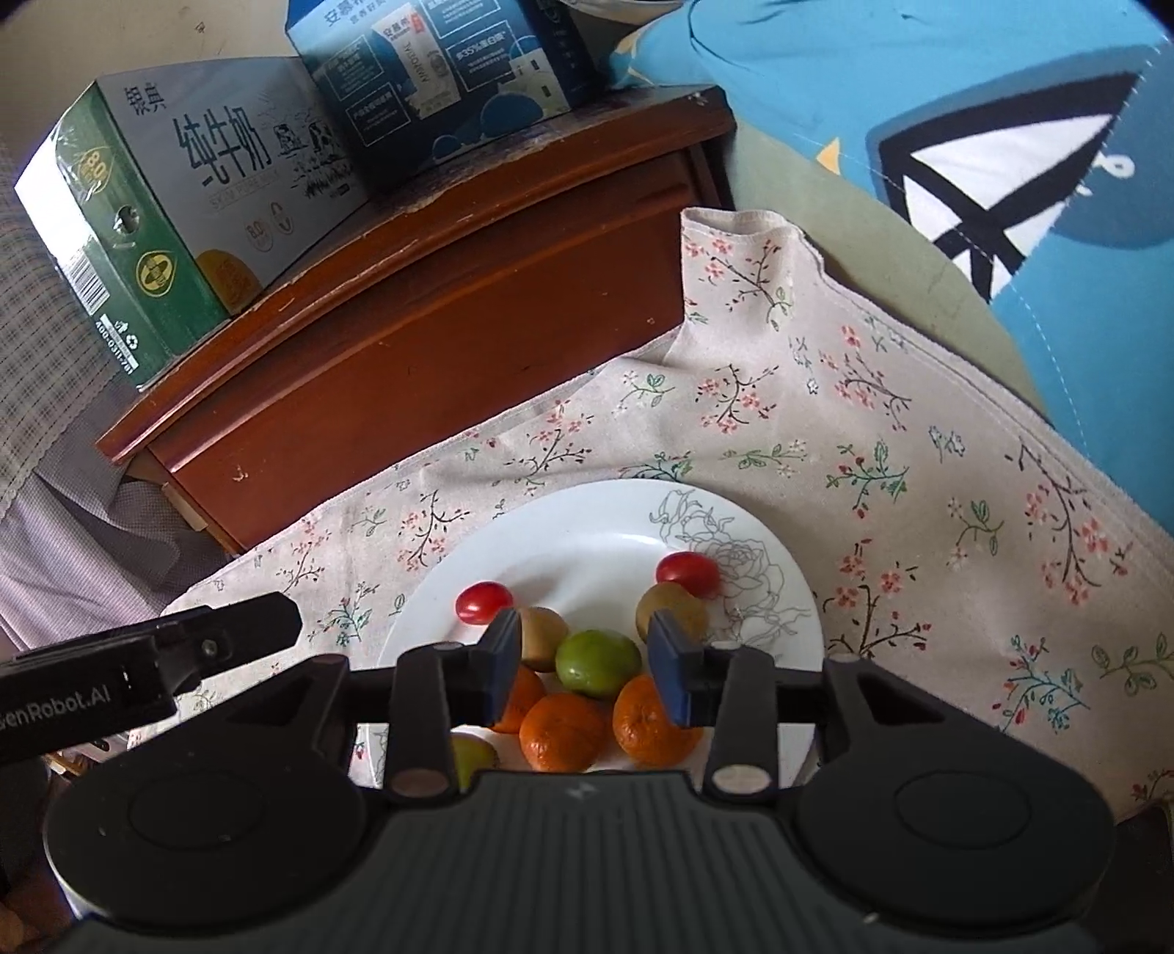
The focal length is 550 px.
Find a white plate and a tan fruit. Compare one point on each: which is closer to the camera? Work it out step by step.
White plate: pixel (580, 551), depth ≈ 27.3 cm
Tan fruit: pixel (544, 630), depth ≈ 22.2 cm
Compare the depths: 22.2 < 27.3
Answer: tan fruit
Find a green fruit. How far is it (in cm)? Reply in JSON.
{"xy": [593, 660], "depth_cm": 20.0}
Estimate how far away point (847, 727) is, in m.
0.064
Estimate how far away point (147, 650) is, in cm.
9.8
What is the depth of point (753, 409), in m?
0.294
